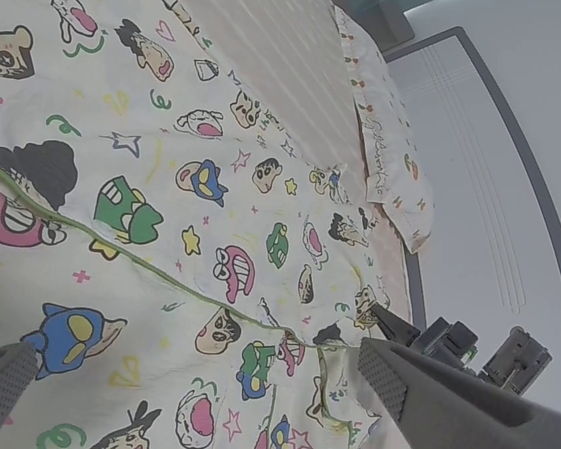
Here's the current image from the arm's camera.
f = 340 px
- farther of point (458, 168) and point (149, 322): point (458, 168)
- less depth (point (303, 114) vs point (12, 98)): point (12, 98)
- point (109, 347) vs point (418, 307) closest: point (109, 347)
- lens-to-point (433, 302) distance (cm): 98
